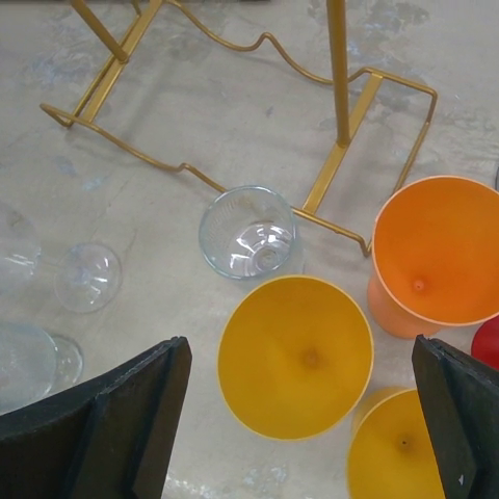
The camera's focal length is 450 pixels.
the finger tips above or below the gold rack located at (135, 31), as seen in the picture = below
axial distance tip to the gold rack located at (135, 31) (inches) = 14.5
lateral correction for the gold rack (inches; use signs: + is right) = -6.4
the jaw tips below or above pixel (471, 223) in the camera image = below
